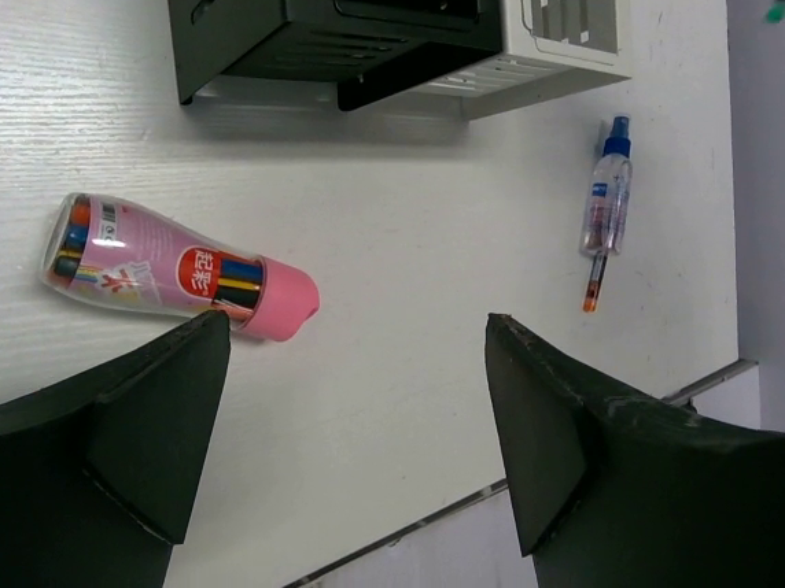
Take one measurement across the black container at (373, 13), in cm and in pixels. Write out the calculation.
Actual size ≈ 16.2 cm
Edges: (170, 20), (500, 20)
Size in pixels = 500 - 170 = 330 px
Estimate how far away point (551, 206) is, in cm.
46.4
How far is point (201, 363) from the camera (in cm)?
12.7
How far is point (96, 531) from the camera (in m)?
0.081
